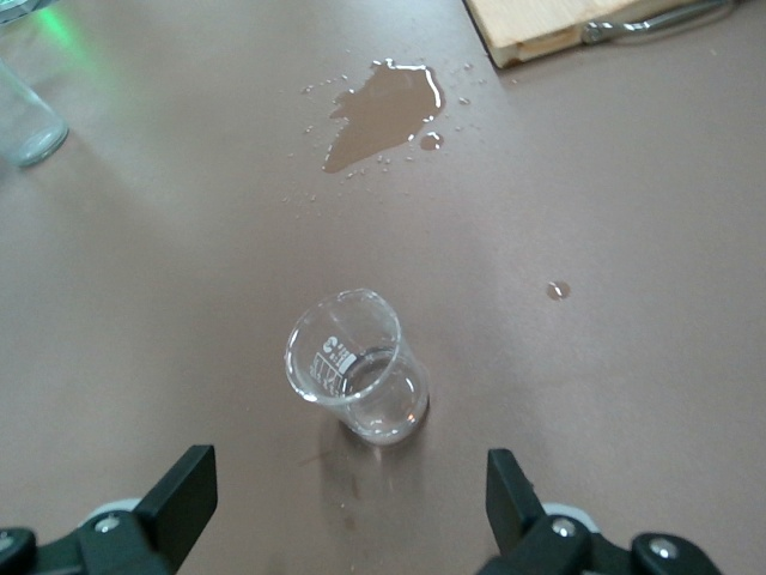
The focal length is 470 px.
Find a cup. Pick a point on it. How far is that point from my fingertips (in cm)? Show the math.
Where the fingertips would meet: at (355, 458), depth ≈ 16.4 cm
Cup: at (352, 364), depth ≈ 23.6 cm
Ahead = object depth − fingertip depth = 23.6 − 16.4 = 7.2 cm
Right of the fingertips ≈ -0.6 cm
Down from the fingertips ≈ -2.1 cm
Total distance = √(ahead² + right² + down²) = √(7.2² + (-0.6)² + (-2.1)²) = 7.5 cm
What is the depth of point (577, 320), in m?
0.223
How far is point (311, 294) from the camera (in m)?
0.280
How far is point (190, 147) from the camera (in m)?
0.415
